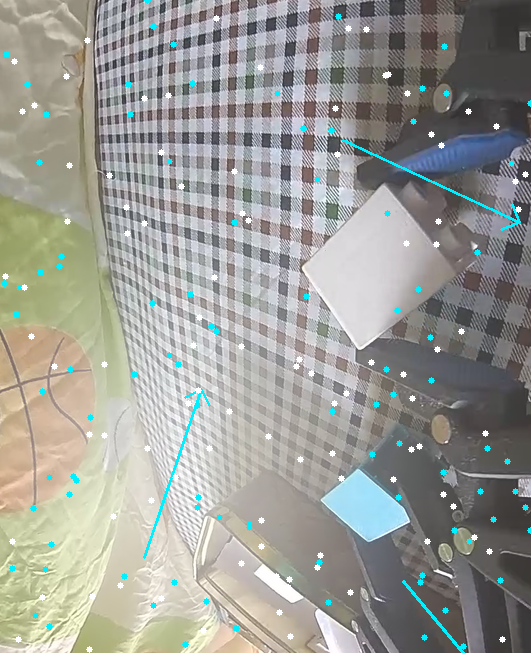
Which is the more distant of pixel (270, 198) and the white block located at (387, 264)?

The more distant is pixel (270, 198).

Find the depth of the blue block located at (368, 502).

Close to 14.0 cm.

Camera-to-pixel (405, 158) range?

8.4 cm or so.

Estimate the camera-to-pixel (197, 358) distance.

26.1 cm, roughly.

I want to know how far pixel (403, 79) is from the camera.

I'd say 10.9 cm.

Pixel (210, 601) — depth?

Estimated at 48.1 cm.

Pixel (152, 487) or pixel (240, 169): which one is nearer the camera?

That would be pixel (240, 169).

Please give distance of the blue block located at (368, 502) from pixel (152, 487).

Roughly 33.4 cm in a straight line.

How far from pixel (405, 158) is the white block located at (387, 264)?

Estimated: 2.8 cm.

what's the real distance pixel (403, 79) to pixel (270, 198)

It's about 8.0 cm.

